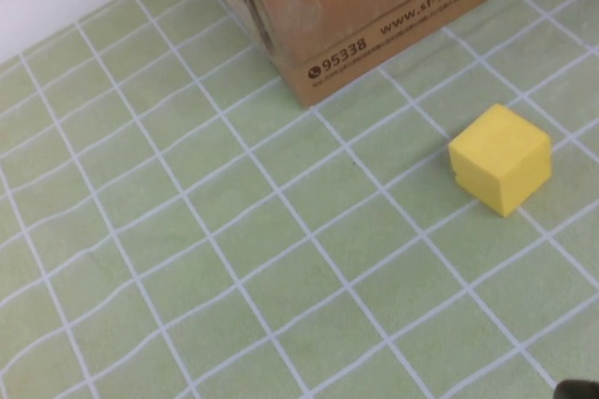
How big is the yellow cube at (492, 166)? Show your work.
Actual size: about 4.8 cm
Endpoints: (467, 190), (536, 127)
Size in the image = sqrt((536 - 467)^2 + (190 - 127)^2) = 93 px
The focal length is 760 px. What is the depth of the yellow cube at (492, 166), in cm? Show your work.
Distance = focal length * actual size / size in the image = 760 * 4.8 / 93 = 39.2 cm
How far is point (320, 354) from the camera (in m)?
0.390
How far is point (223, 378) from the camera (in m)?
0.396
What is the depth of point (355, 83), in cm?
47.9
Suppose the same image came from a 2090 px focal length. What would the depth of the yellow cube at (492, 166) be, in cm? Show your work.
Distance = focal length * actual size / size in the image = 2090 * 4.8 / 93 = 107.9 cm
